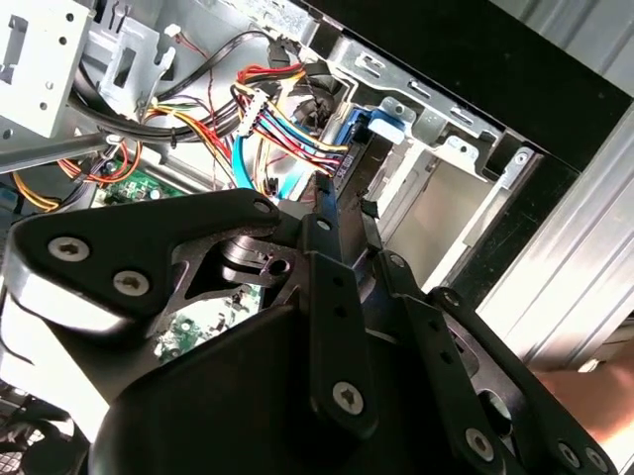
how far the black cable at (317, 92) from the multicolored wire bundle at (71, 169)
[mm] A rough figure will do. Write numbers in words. one hundred ninety-two millimetres
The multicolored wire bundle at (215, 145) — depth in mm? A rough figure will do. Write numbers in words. two hundred sixty-six millimetres
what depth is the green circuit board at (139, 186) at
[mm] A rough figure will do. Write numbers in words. three hundred thirty-five millimetres
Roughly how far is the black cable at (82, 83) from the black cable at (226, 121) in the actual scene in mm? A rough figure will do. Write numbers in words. ninety millimetres
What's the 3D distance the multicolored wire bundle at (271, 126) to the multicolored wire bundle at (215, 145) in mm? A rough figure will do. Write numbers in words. one hundred seven millimetres
